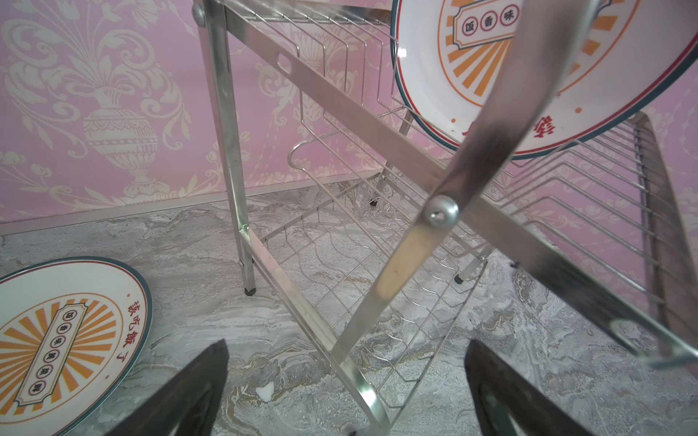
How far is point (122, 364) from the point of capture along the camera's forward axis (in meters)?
0.273

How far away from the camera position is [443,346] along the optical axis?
39.1 cm

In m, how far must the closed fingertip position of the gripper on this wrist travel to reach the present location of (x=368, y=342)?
0.304

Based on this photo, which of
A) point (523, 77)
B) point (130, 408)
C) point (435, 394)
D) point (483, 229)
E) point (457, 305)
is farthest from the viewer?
point (457, 305)

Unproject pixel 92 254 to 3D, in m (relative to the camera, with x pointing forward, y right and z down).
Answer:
(0.353, -0.367, 0.054)

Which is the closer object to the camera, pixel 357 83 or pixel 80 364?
pixel 80 364

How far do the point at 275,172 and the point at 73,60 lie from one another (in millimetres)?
308

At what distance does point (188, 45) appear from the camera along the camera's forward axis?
0.321 meters

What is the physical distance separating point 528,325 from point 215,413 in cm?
55.1

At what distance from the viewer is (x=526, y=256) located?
0.078 meters

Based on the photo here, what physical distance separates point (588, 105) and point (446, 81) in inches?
4.24

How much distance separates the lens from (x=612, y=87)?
0.164 meters

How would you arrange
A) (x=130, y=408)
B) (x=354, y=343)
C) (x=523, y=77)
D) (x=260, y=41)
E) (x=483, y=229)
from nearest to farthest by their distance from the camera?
(x=523, y=77) < (x=483, y=229) < (x=260, y=41) < (x=354, y=343) < (x=130, y=408)

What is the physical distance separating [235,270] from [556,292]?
40.1cm

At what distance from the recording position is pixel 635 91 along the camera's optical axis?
15.7 centimetres

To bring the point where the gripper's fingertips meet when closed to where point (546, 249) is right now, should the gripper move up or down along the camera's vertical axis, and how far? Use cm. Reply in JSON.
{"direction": "up", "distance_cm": 4.0}

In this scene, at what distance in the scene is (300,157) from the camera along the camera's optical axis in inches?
20.88

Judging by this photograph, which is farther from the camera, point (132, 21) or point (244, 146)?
point (244, 146)

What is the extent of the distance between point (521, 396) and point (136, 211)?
21.47 inches

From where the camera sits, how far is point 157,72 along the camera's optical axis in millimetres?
327

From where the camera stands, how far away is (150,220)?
1.339ft

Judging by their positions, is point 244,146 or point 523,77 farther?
point 244,146

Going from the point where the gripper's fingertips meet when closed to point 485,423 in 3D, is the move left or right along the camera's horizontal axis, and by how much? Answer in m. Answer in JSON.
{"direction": "right", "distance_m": 0.047}

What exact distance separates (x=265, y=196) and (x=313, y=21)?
1.160ft

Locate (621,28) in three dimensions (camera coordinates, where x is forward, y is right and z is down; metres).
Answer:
(0.158, 0.179, -0.113)

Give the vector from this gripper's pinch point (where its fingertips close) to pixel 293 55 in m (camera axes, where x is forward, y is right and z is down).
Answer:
(0.020, -0.025, -0.120)

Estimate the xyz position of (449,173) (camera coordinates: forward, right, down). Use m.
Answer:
(0.074, 0.031, -0.011)
